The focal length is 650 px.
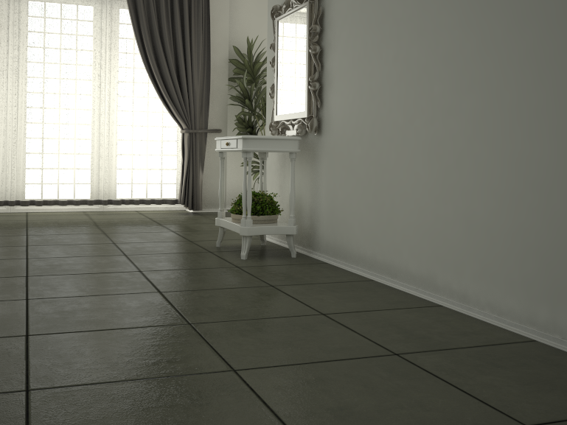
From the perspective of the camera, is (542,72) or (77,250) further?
(77,250)

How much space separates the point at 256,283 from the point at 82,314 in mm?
1025

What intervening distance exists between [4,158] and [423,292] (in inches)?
199

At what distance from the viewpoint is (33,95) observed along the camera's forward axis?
22.0 ft

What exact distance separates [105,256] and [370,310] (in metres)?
2.01

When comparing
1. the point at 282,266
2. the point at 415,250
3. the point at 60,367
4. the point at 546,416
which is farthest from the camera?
the point at 282,266

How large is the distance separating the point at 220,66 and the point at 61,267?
429cm

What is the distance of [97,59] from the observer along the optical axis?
22.9 ft

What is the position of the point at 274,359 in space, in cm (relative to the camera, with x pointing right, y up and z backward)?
(-3, -49, -222)

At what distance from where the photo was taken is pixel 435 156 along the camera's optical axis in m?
3.13

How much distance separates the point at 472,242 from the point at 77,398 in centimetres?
180

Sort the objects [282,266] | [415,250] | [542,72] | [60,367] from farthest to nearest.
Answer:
[282,266], [415,250], [542,72], [60,367]

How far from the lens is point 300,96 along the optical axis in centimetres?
445

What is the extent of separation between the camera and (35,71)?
670cm

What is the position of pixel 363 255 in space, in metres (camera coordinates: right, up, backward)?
(0.46, -0.25, -3.82)

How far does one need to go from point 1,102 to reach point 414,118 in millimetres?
5009

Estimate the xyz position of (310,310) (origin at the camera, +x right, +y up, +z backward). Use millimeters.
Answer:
(114, -426, -2914)

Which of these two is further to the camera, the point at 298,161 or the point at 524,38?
the point at 298,161

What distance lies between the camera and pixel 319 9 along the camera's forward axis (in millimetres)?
4209

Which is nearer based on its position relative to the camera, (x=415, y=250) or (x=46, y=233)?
(x=415, y=250)

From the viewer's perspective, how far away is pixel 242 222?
425 centimetres

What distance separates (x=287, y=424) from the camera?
1700mm

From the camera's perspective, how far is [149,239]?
16.9 ft
